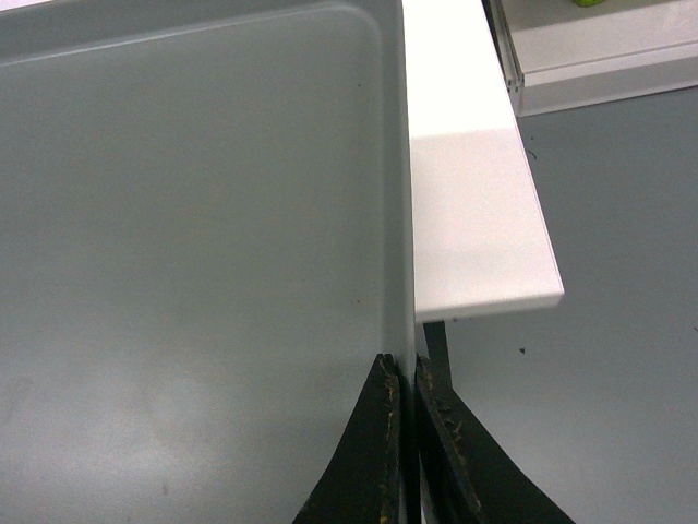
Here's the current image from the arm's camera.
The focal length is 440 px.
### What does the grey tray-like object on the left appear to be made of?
Smooth plastic, it seems

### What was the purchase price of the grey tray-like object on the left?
The photo does not show what the grey tray-like object cost.

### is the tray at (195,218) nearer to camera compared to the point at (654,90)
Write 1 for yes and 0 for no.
1

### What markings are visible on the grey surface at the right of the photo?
A few small dark specks

